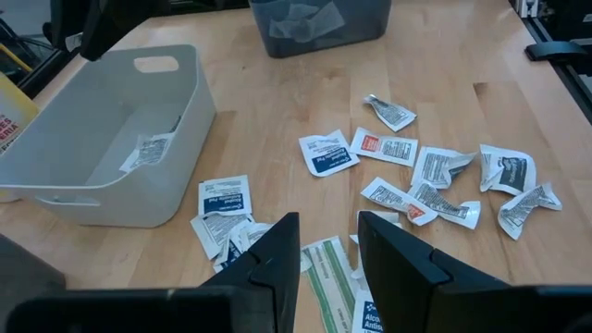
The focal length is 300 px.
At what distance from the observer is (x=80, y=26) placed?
23.9 centimetres

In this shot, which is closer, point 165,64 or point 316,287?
point 316,287

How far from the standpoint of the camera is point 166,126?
14.61 inches

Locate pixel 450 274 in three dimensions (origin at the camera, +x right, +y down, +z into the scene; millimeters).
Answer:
(32, 22, 62)

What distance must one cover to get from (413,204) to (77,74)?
37.2 cm

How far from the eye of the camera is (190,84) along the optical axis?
370 millimetres

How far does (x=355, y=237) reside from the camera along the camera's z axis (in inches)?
9.61

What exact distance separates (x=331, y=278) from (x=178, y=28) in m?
0.52

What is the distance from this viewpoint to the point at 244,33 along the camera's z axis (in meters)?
0.49

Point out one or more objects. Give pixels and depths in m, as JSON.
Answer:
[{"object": "green-striped packet", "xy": [326, 277], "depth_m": 0.233}]

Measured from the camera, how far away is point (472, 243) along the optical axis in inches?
9.22

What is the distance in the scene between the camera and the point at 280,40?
413mm

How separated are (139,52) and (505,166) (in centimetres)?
40.3

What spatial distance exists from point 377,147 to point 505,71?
0.642 ft

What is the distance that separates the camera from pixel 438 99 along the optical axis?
1.111 ft

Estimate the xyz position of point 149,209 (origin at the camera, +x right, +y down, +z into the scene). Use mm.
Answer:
(-132, 36, 264)

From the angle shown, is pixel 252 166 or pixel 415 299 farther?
pixel 252 166

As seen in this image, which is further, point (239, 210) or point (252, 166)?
point (252, 166)
